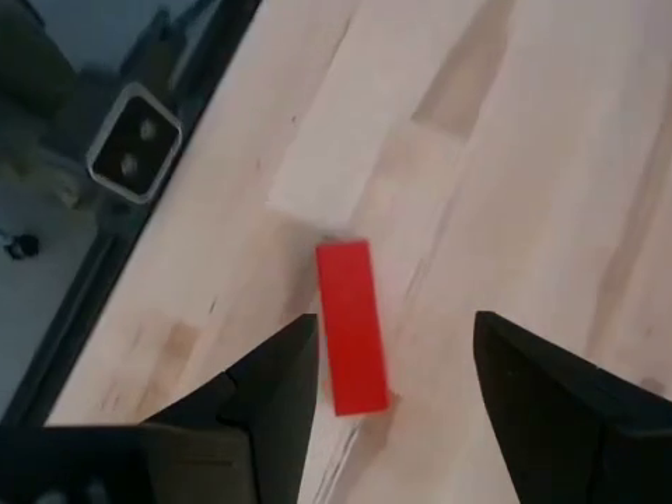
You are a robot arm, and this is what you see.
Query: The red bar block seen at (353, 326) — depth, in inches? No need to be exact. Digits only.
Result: 8
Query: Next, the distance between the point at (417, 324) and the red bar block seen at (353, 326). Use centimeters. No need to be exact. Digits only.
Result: 3
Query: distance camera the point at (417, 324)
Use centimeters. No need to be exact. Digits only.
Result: 21
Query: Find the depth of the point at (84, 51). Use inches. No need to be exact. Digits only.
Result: 10
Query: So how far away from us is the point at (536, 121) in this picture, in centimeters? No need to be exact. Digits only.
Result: 22
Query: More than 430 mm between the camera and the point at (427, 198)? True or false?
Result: false
